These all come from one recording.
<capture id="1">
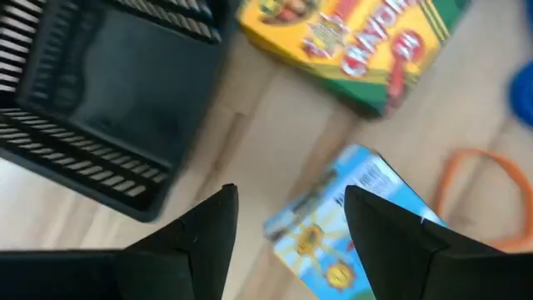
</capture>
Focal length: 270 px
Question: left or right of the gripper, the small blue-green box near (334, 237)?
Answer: Right.

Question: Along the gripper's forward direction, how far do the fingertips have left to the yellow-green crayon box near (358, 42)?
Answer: 5.2 centimeters.

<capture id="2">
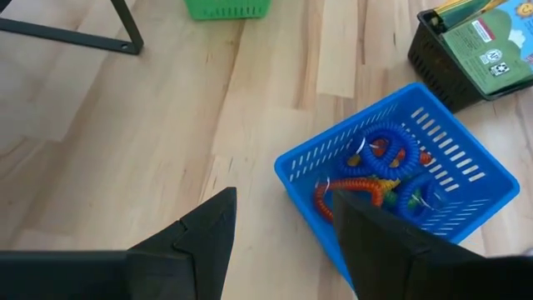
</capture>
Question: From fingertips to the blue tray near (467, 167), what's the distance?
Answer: 19.5 centimeters.

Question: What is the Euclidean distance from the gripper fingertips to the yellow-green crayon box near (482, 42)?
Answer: 26.2 centimeters.

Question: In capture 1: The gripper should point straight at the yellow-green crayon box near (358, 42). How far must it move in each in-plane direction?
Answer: Right: 3.6 centimeters, up: 6.2 centimeters.

